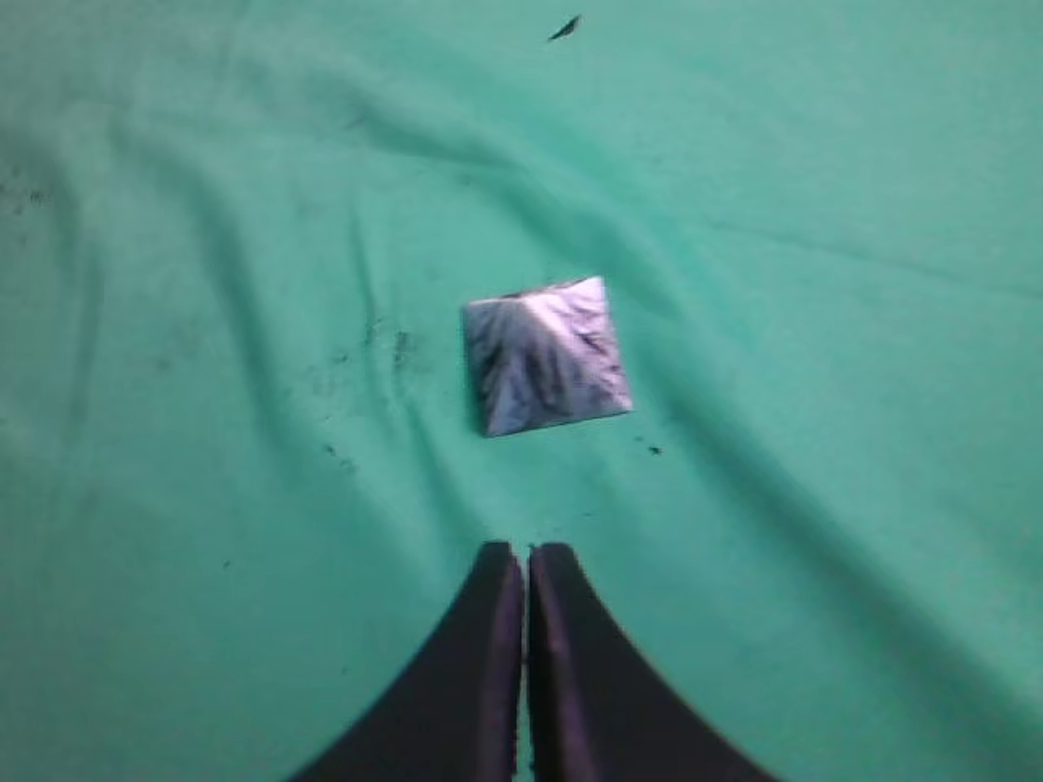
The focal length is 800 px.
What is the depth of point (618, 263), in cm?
34.5
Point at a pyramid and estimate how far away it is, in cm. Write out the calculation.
Pixel: (541, 346)
Endpoints: (472, 373), (617, 342)
Apparent size = √((617 − 472)² + (373 − 342)²) = 148 px
Physical size ≈ 6.1 cm
Distance = focal length × physical size / apparent size = 800 × 6.1 / 148 = 33.0 cm
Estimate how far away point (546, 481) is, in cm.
31.7
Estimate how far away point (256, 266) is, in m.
0.360
